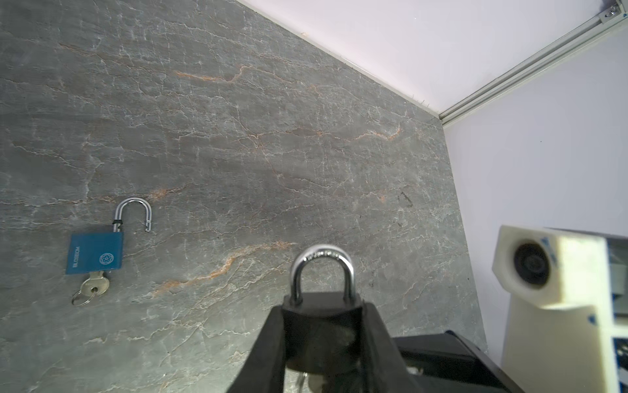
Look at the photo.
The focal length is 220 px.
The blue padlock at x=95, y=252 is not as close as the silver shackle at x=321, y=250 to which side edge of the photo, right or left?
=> right
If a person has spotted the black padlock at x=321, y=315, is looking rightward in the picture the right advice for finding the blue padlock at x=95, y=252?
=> no
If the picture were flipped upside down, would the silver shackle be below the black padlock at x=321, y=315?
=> yes
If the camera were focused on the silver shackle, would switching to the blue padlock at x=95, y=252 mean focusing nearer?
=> no
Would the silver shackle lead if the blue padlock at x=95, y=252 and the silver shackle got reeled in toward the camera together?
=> yes
